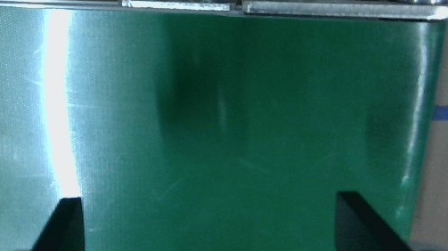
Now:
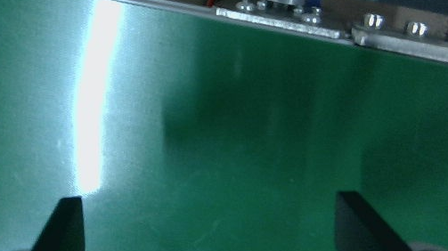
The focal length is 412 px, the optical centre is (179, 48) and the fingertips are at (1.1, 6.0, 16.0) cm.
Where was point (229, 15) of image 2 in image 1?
[133, 5]
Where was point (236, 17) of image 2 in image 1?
[140, 5]
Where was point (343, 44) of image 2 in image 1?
[234, 14]
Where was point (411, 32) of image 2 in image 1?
out of view
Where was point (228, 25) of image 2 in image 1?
[133, 14]
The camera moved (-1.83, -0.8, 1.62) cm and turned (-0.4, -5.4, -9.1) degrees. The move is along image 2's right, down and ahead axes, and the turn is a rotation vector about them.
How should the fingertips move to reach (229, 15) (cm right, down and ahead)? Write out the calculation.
Same point in image 1: (133, 5)
Lens distortion: small
Without the rotation = (133, 5) rotated by (0.4, 5.4, 9.1) degrees = (179, -1)
Parallax in x = 179 - 229 = -50 px
Pixels from centre = 179 - 179 = 0 px
Depth = (focal length * move right - pixels from centre * move ahead) / parallax = (412 * (-1.83) - 0 * 1.62) / (-50) = (-753.96 - 0) / (-50) = -753.96 / (-50) = 15.1 cm
Right of the camera = (x - centre x) * depth / focal length = (229 - 179) * 15.1 / 412 = 1.8 cm
Down from the camera = (y - centre y) * depth / focal length = (15 - 48) * 15.1 / 412 = -1.2 cm
Offset = (right, down, depth) - fingertips = (1.8, -1.2, 15.1) - (1.1, 6.0, 16.0) = (0.7, -7.2, -0.9) cm
Is that point where the fingertips would close? no
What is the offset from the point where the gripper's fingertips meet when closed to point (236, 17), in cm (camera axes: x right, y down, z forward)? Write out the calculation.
Same point in image 1: (140, 5)
Lens distortion: small
Without the rotation = (140, 5) rotated by (0.4, 5.4, 9.1) degrees = (186, 0)
Parallax in x = 186 - 236 = -50 px
Pixels from centre = 186 - 179 = 7 px
Depth = (focal length * move right - pixels from centre * move ahead) / parallax = (412 * (-1.83) - 7 * 1.62) / (-50) = (-753.96 - 11.34) / (-50) = -765.3 / (-50) = 15.3 cm
Right of the camera = (x - centre x) * depth / focal length = (236 - 179) * 15.3 / 412 = 2.1 cm
Down from the camera = (y - centre y) * depth / focal length = (17 - 48) * 15.3 / 412 = -1.2 cm
Offset = (right, down, depth) - fingertips = (2.1, -1.2, 15.3) - (1.1, 6.0, 16.0) = (1.0, -7.2, -0.7) cm
Is that point where the fingertips would close? no
